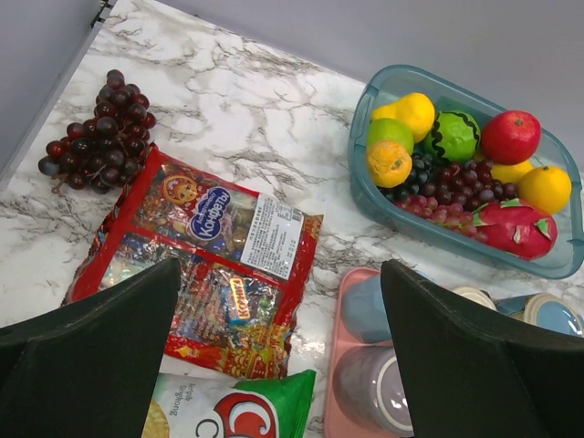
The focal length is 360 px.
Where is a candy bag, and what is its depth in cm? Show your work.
Location: (214, 247)
Edge pixels: (101, 223), (297, 307)
Apparent size = sqrt((297 - 101)^2 + (307 - 223)^2) = 213 px
Actual size ≈ 23.4 cm
Distance = focal length * actual size / apparent size = 360 * 23.4 / 213 = 39.5 cm
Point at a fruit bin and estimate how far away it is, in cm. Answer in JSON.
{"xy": [401, 78], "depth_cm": 51.7}
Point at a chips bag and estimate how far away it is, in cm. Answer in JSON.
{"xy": [237, 411], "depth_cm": 30.4}
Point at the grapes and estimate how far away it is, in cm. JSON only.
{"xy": [95, 132], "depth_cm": 38.1}
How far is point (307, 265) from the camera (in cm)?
42.9
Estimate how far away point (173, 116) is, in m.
0.477
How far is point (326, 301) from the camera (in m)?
0.453
